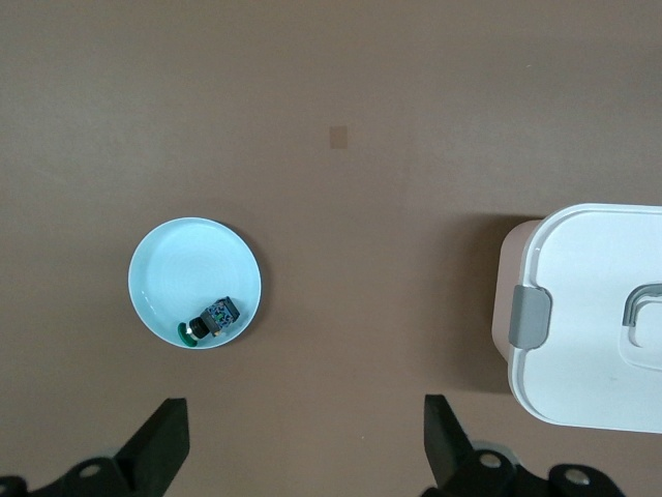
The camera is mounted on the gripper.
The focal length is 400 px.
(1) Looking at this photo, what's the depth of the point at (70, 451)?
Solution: 60.9 centimeters
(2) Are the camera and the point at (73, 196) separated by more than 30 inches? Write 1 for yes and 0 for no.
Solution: 0
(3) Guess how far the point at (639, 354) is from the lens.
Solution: 40.9 centimeters
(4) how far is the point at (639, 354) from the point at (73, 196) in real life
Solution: 71.9 centimeters
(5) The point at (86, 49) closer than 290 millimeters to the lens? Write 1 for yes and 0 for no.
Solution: 0
